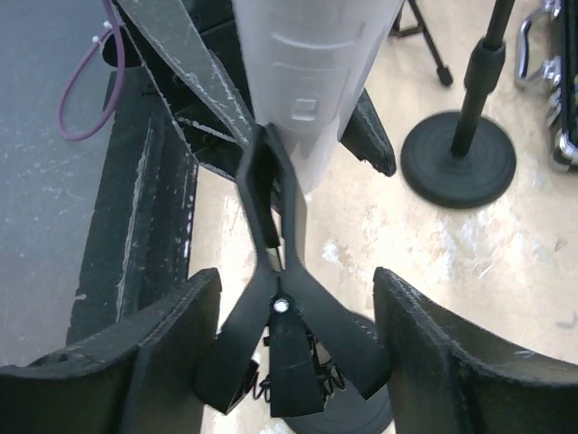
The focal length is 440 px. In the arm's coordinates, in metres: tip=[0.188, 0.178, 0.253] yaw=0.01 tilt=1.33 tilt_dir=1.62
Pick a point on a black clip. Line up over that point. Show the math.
Black clip: pixel (287, 304)
Where the gripper would land: (294, 302)
Offset right in the image ≈ 0.004 m
Offset up in the image ≈ -0.012 m
Image right, in the arm's axes = (cos(yaw), sin(yaw)) = (cos(0.01), sin(0.01)) = (1.000, 0.010)
Image up, in the arm's axes = (-sin(yaw), cos(yaw)) = (-0.010, 1.000)
Move = offset right * image right + offset up * image up = 0.004 * (1.000, 0.010) + (-0.012) * (-0.010, 1.000) = (0.004, -0.012) m
Goal = tip + move = (0.188, 0.178) + (0.004, -0.012) = (0.192, 0.166) m
Distance to move = sqrt(0.004^2 + (-0.012)^2) = 0.013 m
Lined up before the move (within 0.02 m)? 0.013 < 0.02, so yes
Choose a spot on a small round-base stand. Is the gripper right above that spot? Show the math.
Small round-base stand: pixel (355, 419)
Where the gripper would land: (294, 302)
Offset right in the image ≈ 0.014 m
Offset up in the image ≈ -0.015 m
Image right, in the arm's axes = (cos(yaw), sin(yaw)) = (cos(0.01), sin(0.01)) = (1.000, 0.010)
Image up, in the arm's axes = (-sin(yaw), cos(yaw)) = (-0.010, 1.000)
Move = offset right * image right + offset up * image up = 0.014 * (1.000, 0.010) + (-0.015) * (-0.010, 1.000) = (0.014, -0.015) m
Goal = tip + move = (0.188, 0.178) + (0.014, -0.015) = (0.202, 0.163) m
Distance to move = sqrt(0.014^2 + (-0.015)^2) = 0.021 m
Lined up (within 0.02 m)? 0.021 >= 0.02, so no
